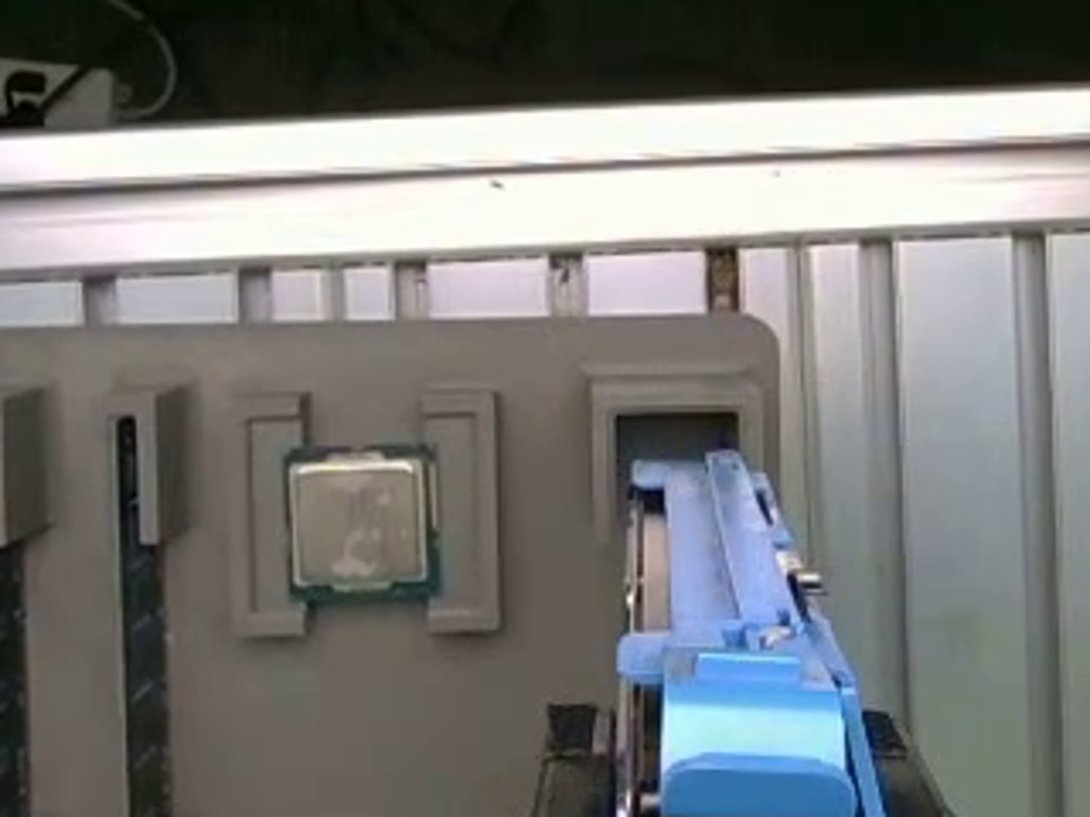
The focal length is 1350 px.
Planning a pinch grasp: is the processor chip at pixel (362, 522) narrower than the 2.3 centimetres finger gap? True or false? false
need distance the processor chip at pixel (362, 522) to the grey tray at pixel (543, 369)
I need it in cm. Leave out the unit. 5.7
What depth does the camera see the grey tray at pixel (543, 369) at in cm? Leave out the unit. 33.8
